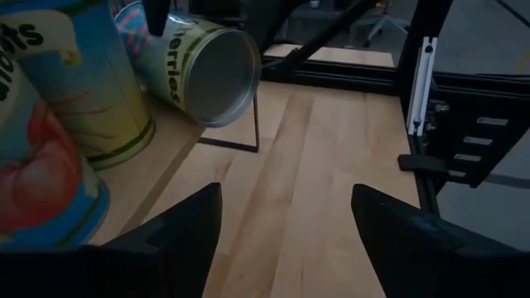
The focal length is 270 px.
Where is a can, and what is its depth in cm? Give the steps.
Position in the image: (197, 64)
Endpoints: (171, 103), (196, 18)
Span in pixels = sqrt((196 - 171)^2 + (103 - 18)^2) = 89 px
Physical span: about 5.8 cm
Distance from the camera = focal length * physical span / span in pixels = 270 * 5.8 / 89 = 17.6 cm
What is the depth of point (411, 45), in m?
0.427
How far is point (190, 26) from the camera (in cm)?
16.9
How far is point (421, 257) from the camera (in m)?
0.068
